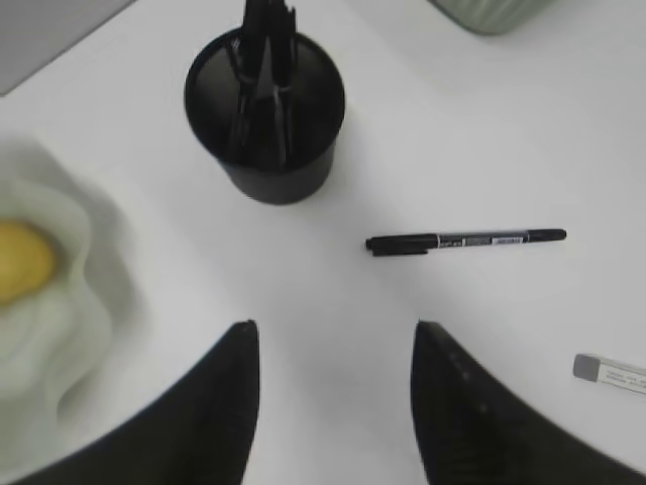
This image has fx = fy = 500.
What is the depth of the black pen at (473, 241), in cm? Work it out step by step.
True size ~ 14.1 cm
Endpoints: (366, 247), (565, 237)
Apparent size = sqrt((565 - 366)**2 + (247 - 237)**2) = 199 px
Depth = focal length * true size / apparent size = 500 * 14.1 / 199 = 35.4 cm
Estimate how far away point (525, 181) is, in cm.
35.9
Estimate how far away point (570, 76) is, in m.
0.37
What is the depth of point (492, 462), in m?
0.07
